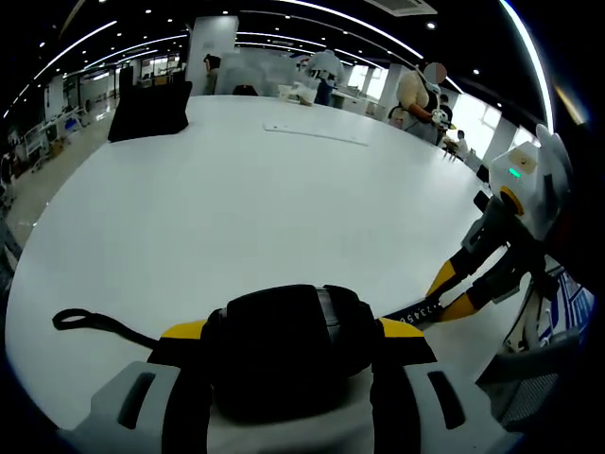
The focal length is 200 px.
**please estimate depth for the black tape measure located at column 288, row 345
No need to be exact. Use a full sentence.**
The z-distance from the camera to the black tape measure located at column 288, row 345 is 6 cm.

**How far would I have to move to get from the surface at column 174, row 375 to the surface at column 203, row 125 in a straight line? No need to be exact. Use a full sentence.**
Between the surface at column 174, row 375 and the surface at column 203, row 125, the distance is 52 cm.

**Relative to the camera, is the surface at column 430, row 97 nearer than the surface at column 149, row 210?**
No

